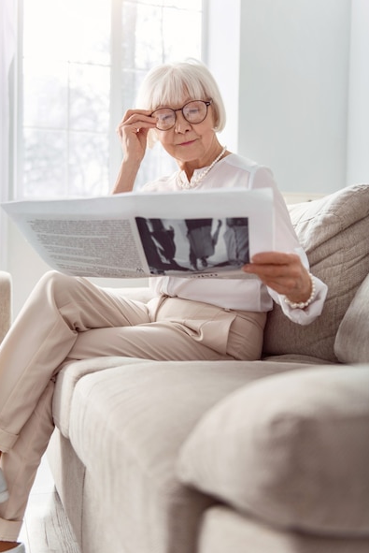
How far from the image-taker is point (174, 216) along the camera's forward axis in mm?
1058

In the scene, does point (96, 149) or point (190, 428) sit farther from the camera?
point (96, 149)

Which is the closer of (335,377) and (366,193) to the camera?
(335,377)

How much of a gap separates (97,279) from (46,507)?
1962mm

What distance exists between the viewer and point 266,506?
22.2 inches

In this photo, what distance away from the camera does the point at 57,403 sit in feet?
4.60

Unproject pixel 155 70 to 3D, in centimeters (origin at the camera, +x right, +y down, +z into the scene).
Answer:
(-8, -56, 174)

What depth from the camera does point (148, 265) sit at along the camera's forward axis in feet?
3.86

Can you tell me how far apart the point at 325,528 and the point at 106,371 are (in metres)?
0.76

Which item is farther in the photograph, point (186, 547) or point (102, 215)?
point (102, 215)

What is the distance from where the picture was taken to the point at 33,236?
4.38 feet

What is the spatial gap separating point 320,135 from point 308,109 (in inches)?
6.7

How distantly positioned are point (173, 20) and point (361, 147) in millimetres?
1407

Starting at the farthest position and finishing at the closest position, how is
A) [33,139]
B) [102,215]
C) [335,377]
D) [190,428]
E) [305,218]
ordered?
1. [33,139]
2. [305,218]
3. [102,215]
4. [190,428]
5. [335,377]

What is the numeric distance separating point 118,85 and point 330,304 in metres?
2.74

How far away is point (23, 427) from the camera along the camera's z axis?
1444 mm

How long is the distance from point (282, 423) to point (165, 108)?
1.31 metres

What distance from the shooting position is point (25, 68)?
3.70m

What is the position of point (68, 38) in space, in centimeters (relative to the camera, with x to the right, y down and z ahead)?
(-68, -139, 377)

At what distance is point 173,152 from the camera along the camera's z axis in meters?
1.77

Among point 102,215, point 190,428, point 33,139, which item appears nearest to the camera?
point 190,428

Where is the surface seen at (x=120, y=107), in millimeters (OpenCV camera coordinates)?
(-385, -1025, 3897)

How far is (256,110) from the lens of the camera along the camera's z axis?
378 cm
